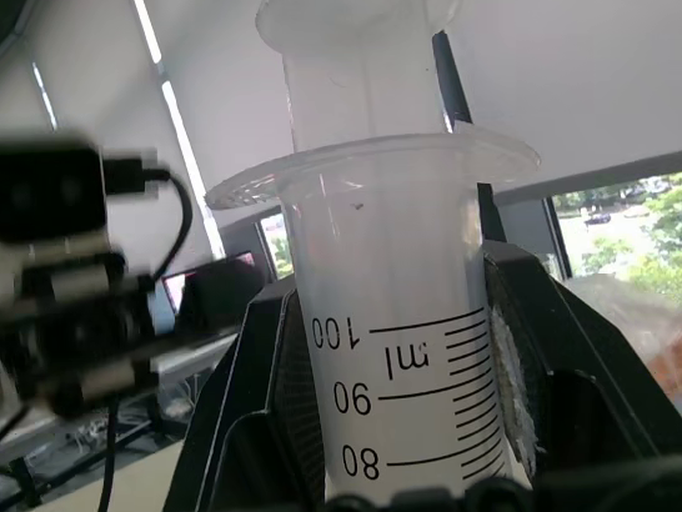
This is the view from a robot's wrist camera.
I'd like to know the distance between the point at (262, 388) and the point at (375, 443). I need it in inches.
0.9

How far off is the point at (10, 289) from whoever took this picture? I need it in inches.
6.9

Estimate the distance between the camera and the point at (327, 154). I need it in inches.
2.9

i need the depth for the point at (375, 443)
I need it in inches.
3.0

From the camera, how far is the point at (319, 246)? I need it in inches.
3.1

The point at (262, 388) is how far from the camera? I need it in inches.
2.6

how far away is the point at (437, 219) from the camera in this shot
I need it in inches.
3.0

Measure the point at (435, 334) to the point at (10, 289), straight line. I need it in inches.
6.5

